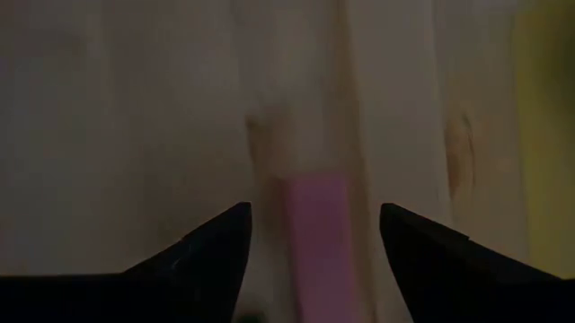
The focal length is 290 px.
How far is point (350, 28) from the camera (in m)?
0.128
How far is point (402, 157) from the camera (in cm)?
13.7
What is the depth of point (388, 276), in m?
0.141
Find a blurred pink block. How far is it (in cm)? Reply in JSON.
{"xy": [319, 230], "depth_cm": 12.6}
